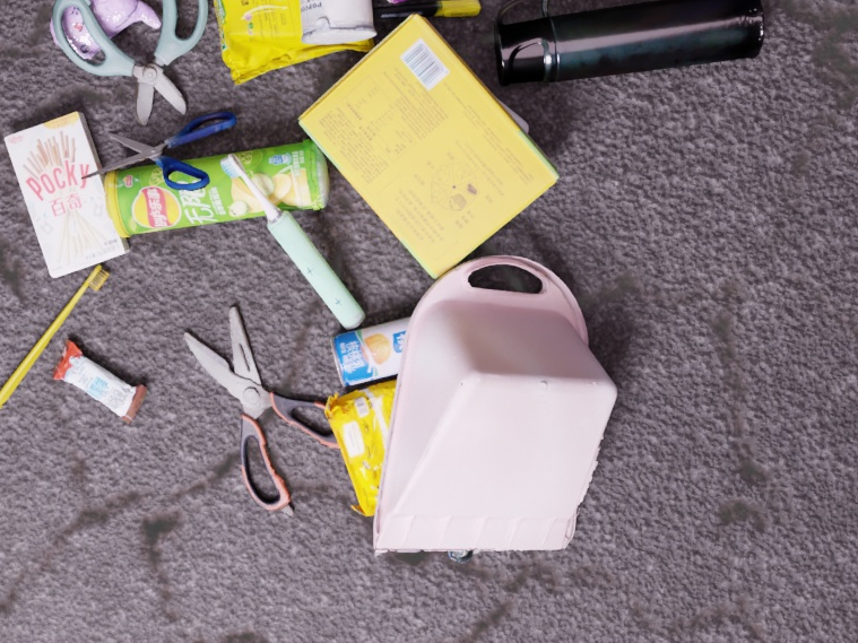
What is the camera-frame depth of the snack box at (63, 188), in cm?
108.5
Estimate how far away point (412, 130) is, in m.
0.977
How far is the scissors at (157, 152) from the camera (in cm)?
104.0
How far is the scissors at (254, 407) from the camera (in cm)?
107.8
